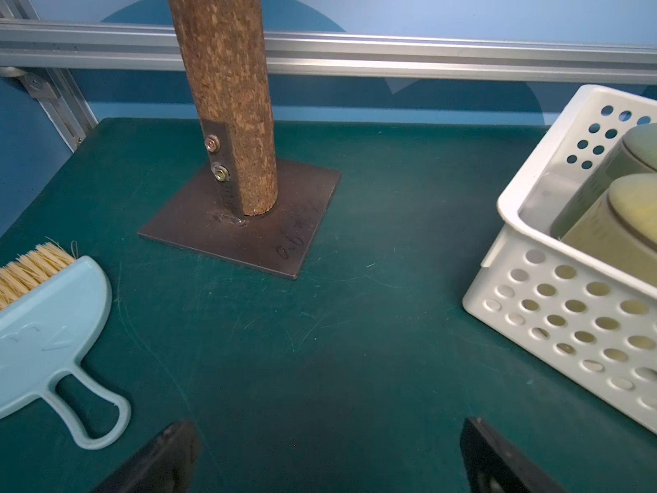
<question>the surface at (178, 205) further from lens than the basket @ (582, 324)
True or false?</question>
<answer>true</answer>
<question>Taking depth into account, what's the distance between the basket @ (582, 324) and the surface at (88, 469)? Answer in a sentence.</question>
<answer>Measured point to point, the basket @ (582, 324) and the surface at (88, 469) are 26.4 centimeters apart.</answer>
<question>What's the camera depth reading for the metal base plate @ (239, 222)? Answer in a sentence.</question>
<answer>Relative to the camera, the metal base plate @ (239, 222) sits at a depth of 23.8 centimeters.</answer>
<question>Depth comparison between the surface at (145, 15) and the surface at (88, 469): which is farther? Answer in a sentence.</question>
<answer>Comparing the surface at (145, 15) with the surface at (88, 469), the object at greater depth is the surface at (145, 15).</answer>
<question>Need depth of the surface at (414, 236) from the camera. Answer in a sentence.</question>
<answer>The camera is separated from the surface at (414, 236) by 24.6 centimeters.</answer>
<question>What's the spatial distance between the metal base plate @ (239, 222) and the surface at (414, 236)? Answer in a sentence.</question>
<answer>A straight line from the metal base plate @ (239, 222) to the surface at (414, 236) would be 15.3 centimeters long.</answer>
